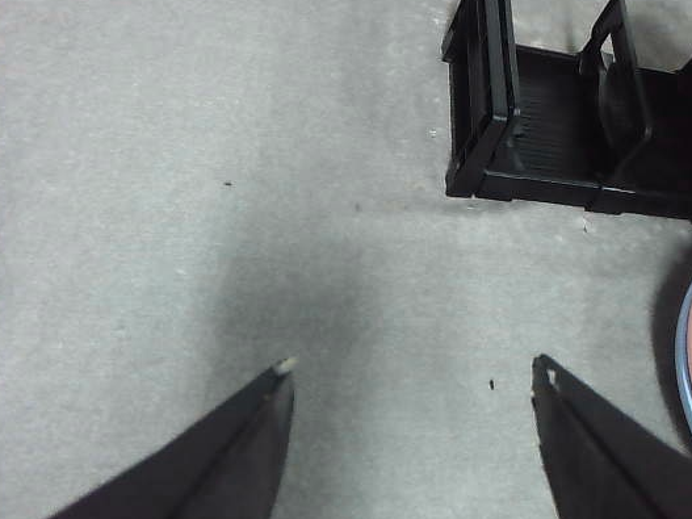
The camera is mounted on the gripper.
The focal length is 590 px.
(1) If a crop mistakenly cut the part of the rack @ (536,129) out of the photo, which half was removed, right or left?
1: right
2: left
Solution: 1
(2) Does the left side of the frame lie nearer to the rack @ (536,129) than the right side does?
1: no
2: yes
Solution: 1
